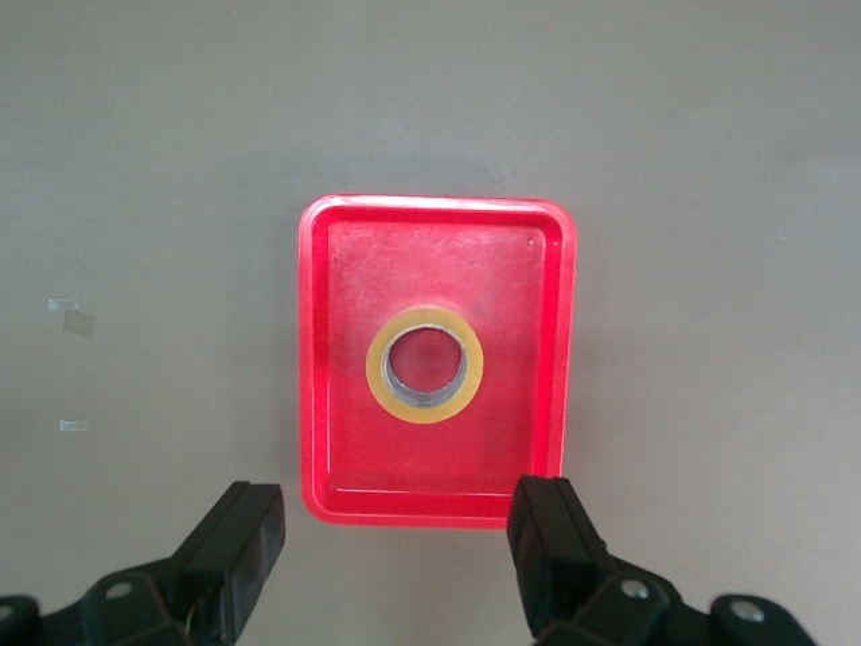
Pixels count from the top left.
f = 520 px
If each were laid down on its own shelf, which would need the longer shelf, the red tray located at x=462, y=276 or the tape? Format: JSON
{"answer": "the red tray"}
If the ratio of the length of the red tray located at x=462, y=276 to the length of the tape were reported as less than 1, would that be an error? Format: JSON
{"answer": "yes"}
